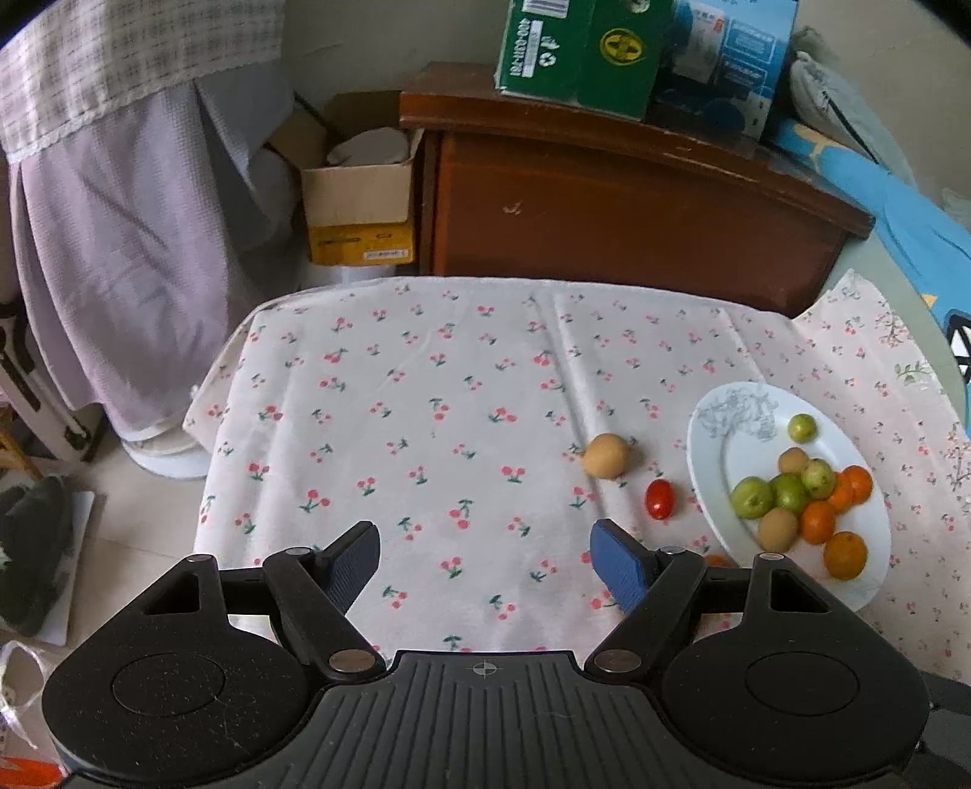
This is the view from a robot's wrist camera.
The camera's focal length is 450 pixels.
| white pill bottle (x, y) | Can't see any white pill bottle |
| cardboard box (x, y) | column 358, row 201 |
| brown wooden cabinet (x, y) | column 607, row 207 |
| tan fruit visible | Y |
